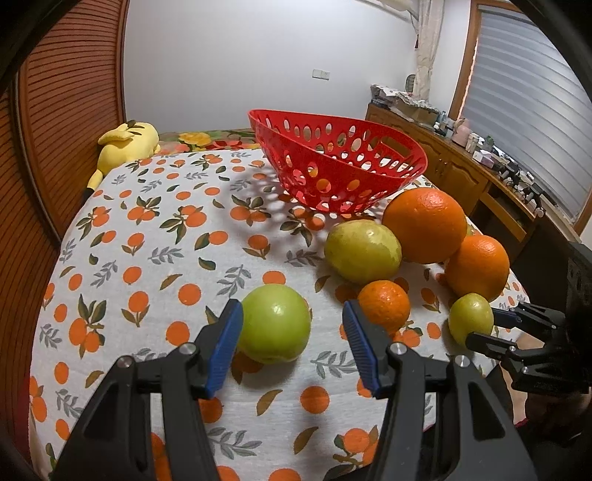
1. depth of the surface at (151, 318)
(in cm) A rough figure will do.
15 cm
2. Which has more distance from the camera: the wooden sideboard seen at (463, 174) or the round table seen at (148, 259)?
the wooden sideboard
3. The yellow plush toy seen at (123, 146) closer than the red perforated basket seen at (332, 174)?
no
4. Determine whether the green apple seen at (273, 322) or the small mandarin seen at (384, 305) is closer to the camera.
the green apple
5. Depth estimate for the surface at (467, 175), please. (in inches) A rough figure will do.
44 in
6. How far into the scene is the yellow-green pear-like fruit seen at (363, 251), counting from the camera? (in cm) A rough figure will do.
18 cm
